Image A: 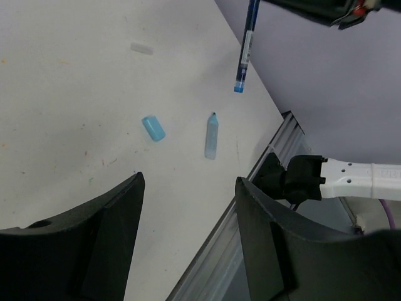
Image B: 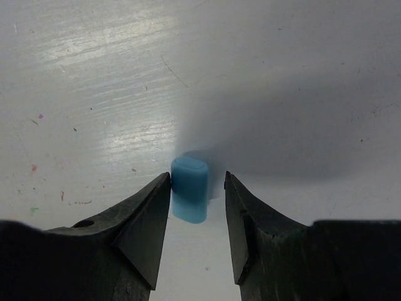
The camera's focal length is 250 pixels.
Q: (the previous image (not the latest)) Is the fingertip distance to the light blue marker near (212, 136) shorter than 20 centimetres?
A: no
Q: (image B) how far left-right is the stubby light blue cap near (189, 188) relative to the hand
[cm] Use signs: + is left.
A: 0.4
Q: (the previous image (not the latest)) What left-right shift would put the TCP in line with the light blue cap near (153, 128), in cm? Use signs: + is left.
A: 7.4
